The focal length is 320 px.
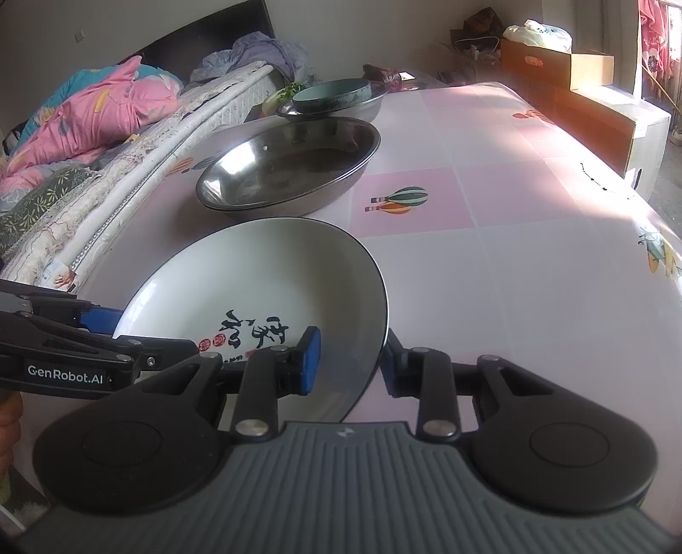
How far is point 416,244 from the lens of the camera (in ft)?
0.74

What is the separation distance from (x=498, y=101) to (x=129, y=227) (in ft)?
1.90

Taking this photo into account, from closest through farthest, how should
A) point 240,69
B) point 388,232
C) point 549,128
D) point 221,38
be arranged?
point 388,232 → point 549,128 → point 240,69 → point 221,38

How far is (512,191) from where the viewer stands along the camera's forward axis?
24.9 centimetres

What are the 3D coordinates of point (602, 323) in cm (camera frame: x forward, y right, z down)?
(14.4, 15.5, 3.8)

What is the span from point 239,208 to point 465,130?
281mm

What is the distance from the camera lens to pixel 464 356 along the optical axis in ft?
0.52

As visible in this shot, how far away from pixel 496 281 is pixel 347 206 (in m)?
0.14

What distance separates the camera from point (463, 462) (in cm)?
4.6

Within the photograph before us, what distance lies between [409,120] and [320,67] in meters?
1.60

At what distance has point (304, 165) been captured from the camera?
34.8 centimetres

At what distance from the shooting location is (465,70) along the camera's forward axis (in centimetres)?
144.6

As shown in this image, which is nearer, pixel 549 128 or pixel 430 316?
pixel 430 316

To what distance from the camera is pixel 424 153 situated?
32.6 cm

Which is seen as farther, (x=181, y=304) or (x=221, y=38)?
(x=221, y=38)

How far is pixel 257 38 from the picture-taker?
142.2 centimetres

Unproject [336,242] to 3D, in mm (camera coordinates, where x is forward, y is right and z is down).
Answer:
(183, -5, -11)

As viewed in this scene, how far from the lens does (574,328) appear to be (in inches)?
5.85

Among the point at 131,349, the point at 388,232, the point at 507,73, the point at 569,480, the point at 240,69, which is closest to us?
the point at 569,480

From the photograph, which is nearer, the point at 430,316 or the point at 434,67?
the point at 430,316

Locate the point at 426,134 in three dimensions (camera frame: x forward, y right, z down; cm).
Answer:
(36.2, 9.9, -15.7)

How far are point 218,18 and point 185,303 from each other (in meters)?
2.01

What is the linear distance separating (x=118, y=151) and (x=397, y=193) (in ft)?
2.38
